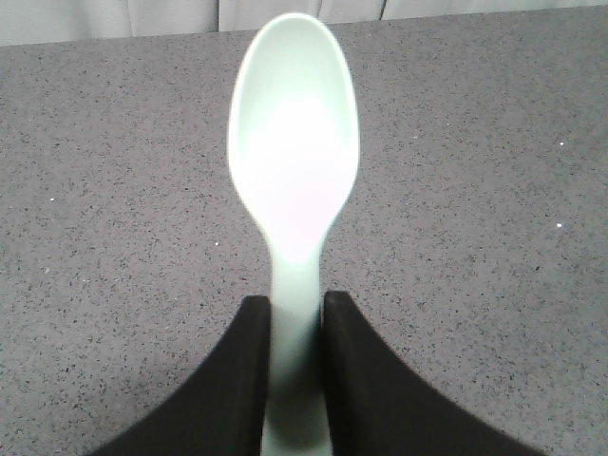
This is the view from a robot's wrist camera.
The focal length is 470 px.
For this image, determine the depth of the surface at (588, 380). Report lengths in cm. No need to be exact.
around 40 centimeters

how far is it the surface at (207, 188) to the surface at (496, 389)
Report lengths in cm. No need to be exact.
around 31 centimeters

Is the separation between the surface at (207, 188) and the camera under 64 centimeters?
yes

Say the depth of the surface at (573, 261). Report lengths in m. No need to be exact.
around 0.46 meters

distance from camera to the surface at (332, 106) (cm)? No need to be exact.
around 12 centimeters

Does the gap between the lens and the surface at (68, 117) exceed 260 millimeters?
yes

